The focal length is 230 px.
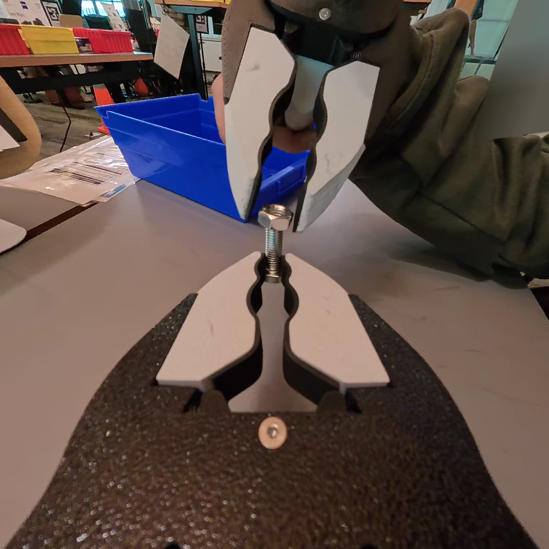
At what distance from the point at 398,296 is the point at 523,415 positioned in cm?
12.3

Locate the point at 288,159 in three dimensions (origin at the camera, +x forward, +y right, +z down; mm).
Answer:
(437, 26, -218)

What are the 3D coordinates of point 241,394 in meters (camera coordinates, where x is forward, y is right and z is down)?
(0.172, -0.025, 0.090)

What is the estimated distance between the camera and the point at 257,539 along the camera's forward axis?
0.120 feet

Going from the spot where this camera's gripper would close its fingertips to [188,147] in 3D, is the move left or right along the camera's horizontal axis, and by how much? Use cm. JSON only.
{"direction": "left", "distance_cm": 10.9}

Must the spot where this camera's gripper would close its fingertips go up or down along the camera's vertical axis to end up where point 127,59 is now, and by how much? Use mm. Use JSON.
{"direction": "up", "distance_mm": 1411}

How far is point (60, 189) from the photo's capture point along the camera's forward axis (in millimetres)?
374

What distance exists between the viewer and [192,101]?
46.5 centimetres

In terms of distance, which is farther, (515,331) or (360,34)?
(515,331)

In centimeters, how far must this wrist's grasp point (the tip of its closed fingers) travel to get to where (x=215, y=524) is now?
11.8

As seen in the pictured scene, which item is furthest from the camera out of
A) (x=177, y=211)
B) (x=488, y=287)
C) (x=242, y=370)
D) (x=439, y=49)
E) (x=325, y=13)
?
(x=177, y=211)

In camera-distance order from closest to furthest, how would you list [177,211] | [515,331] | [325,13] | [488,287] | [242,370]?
1. [242,370]
2. [325,13]
3. [515,331]
4. [488,287]
5. [177,211]

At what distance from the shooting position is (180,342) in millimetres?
73

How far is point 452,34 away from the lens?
158 mm

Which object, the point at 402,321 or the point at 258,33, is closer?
the point at 258,33

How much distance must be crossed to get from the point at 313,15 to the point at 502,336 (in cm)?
29.0

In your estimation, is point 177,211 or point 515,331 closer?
point 515,331

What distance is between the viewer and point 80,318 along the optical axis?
211mm

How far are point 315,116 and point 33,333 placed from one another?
279 millimetres

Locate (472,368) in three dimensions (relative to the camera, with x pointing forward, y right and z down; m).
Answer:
(0.194, 0.167, 0.079)

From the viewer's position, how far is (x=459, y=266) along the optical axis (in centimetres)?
28.6

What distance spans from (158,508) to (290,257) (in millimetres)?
97

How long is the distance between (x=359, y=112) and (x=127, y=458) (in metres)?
0.16

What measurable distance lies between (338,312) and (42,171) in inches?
23.20

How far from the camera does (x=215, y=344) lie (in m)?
0.07

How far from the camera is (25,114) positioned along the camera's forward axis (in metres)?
0.23

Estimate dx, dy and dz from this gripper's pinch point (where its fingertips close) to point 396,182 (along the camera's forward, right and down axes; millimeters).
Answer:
(81, 119, -79)
